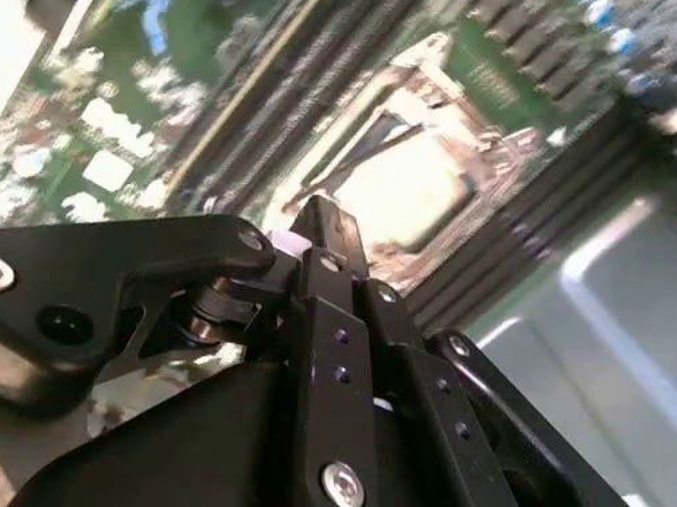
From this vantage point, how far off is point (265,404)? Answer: Around 7.8 cm.
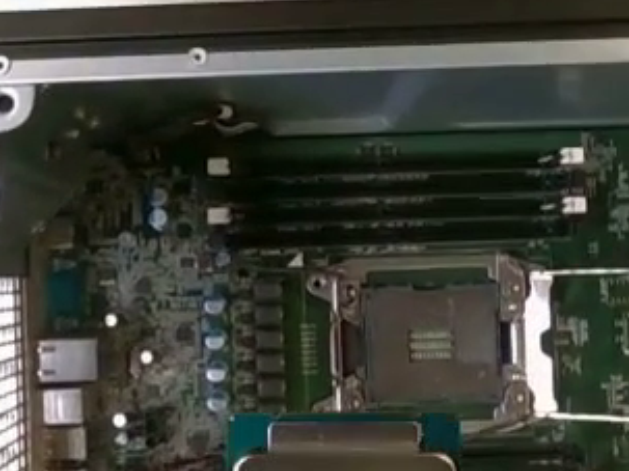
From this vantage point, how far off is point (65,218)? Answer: Around 32.8 cm.
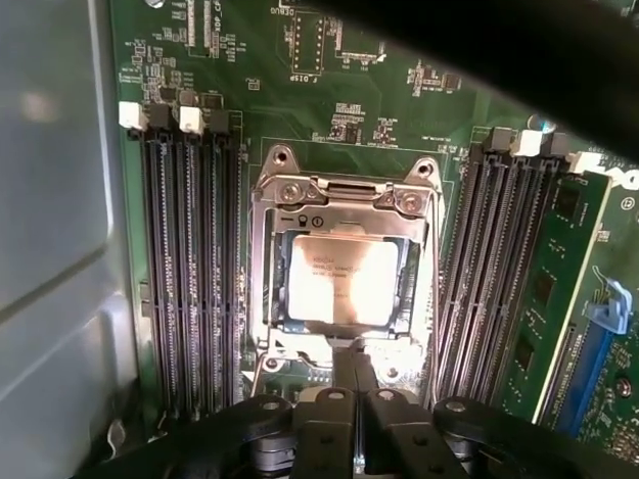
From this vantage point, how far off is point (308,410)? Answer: Around 10.4 cm.
